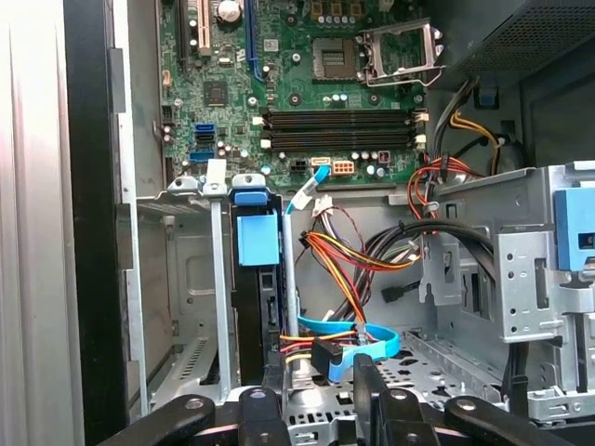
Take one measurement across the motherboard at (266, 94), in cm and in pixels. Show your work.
Physical span ≈ 24.4 cm
Edge pixels: (162, 94), (423, 94)
Apparent span = 423 - 162 = 261 px
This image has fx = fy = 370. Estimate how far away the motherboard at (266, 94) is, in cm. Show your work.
Depth = focal length × physical span / apparent span = 370 × 24.4 / 261 = 34.6 cm
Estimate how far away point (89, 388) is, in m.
0.17
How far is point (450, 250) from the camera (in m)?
0.31
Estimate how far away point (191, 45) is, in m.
0.33
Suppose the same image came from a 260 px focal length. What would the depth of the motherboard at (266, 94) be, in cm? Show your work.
Depth = focal length × physical span / apparent span = 260 × 24.4 / 261 = 24.3 cm
